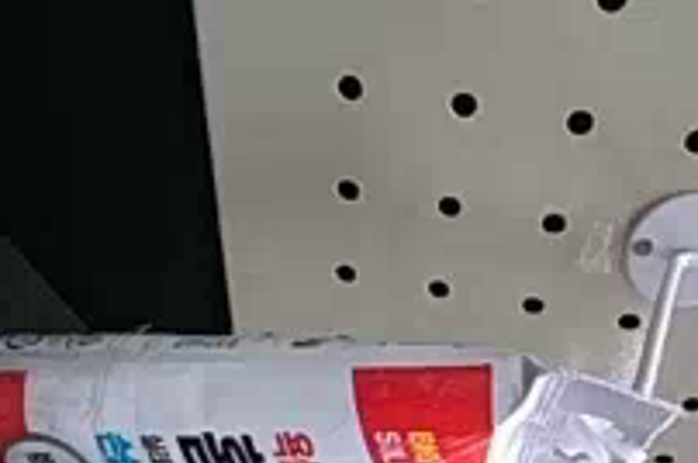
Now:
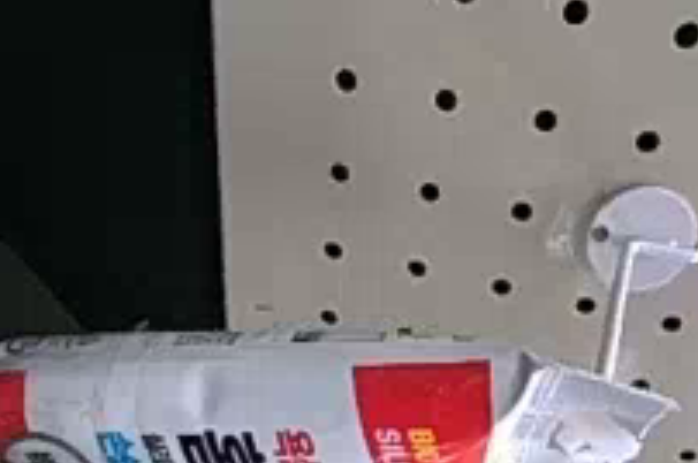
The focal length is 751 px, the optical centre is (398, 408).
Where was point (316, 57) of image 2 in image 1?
[319, 66]
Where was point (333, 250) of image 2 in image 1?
[346, 273]
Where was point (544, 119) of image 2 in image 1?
[578, 121]
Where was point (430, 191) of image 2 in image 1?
[450, 206]
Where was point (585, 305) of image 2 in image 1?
[629, 322]
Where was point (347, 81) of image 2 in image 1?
[351, 88]
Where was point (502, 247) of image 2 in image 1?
[533, 263]
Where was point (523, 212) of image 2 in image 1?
[555, 224]
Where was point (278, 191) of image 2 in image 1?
[281, 212]
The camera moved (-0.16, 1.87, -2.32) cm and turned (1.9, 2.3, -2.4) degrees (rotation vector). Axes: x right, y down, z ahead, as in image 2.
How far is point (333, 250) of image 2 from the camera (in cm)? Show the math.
In image 1: (346, 273)
Lens distortion: small
With the camera's turn undone = (346, 273) rotated by (-1.9, -2.3, 2.4) degrees = (321, 295)
Parallax in y = 295 - 250 = 45 px
Pixels from centre = 295 - 408 = -113 px
Depth = (focal length · move down - pixels from centre · move ahead) / parallax = (751 · 1.87 - (-113) · (-2.32)) / 45 = (1404.37 - 262.16) / 45 = 1142.21 / 45 = 25.4 cm
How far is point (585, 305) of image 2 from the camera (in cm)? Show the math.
In image 1: (629, 322)
Lens distortion: small
With the camera's turn undone = (629, 322) rotated by (-1.9, -2.3, 2.4) degrees = (599, 357)
Parallax in y = 357 - 305 = 52 px
Pixels from centre = 357 - 408 = -51 px
Depth = (focal length · move down - pixels from centre · move ahead) / parallax = (751 · 1.87 - (-51) · (-2.32)) / 52 = (1404.37 - 118.32) / 52 = 1286.05 / 52 = 24.7 cm
